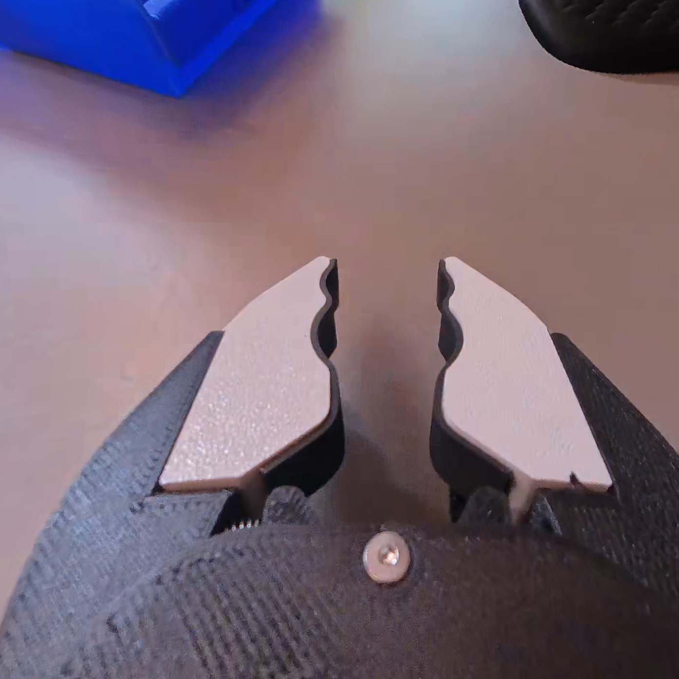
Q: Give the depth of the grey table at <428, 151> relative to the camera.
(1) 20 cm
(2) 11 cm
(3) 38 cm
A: (1) 20 cm
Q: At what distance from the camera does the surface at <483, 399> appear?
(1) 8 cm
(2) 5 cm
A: (1) 8 cm
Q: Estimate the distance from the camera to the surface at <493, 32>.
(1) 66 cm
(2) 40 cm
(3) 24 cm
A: (3) 24 cm
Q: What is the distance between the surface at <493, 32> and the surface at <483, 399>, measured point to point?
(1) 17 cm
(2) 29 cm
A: (2) 29 cm
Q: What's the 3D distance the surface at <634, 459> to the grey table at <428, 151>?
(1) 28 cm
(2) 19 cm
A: (2) 19 cm
